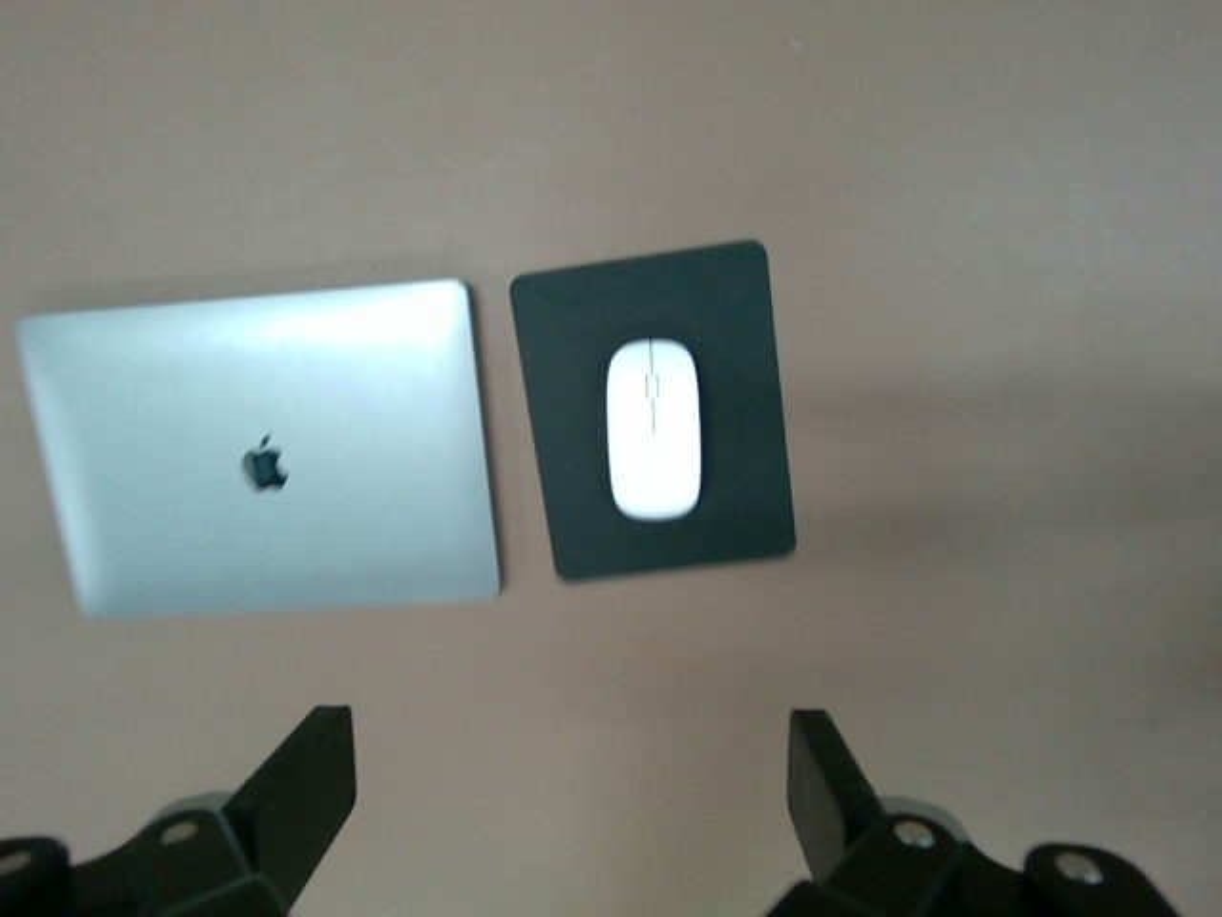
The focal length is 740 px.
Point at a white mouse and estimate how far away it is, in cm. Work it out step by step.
Position in the image: (652, 373)
Edges: (649, 338), (658, 520)
Size in the image = √((658 - 649)² + (520 - 338)²) = 182 px
True size ≈ 11.6 cm
Depth = focal length · true size / size in the image = 740 · 11.6 / 182 = 47.2 cm
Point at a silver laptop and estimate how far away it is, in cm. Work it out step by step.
Position in the image: (256, 453)
Edges: (49, 476), (484, 437)
Size in the image = √((484 - 49)² + (476 - 437)²) = 437 px
True size ≈ 30.9 cm
Depth = focal length · true size / size in the image = 740 · 30.9 / 437 = 52.3 cm
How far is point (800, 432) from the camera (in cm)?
48.3
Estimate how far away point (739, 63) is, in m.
0.440
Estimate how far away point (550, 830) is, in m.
0.550
